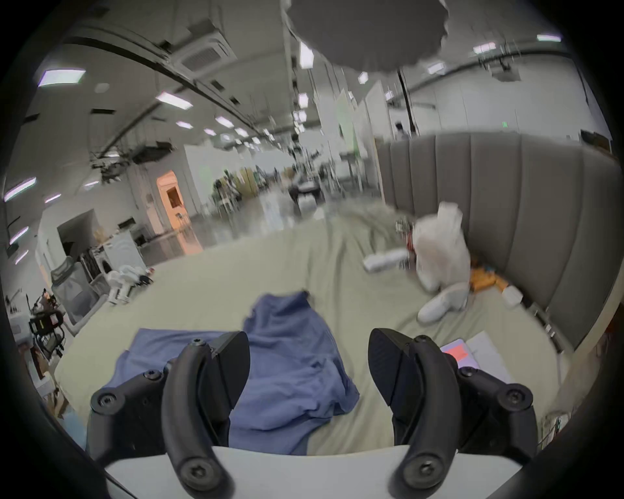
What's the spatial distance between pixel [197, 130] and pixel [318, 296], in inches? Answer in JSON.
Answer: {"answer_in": 323.8}
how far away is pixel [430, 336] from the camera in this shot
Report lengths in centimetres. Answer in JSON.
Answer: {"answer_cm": 27.8}
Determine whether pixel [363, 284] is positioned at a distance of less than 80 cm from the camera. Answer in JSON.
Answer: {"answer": true}
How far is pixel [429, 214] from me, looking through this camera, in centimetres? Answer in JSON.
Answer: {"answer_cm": 60.9}
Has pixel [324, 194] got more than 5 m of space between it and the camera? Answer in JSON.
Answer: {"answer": false}
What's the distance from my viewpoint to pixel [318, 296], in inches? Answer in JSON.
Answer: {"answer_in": 18.2}
